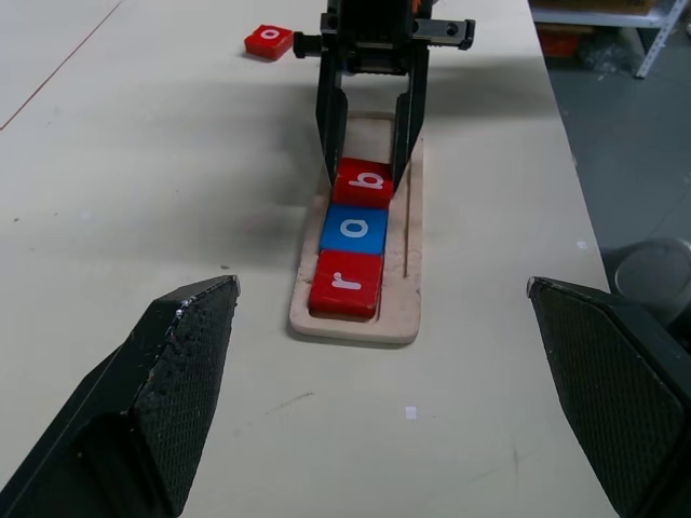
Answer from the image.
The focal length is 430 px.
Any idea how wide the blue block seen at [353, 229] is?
3.1 cm
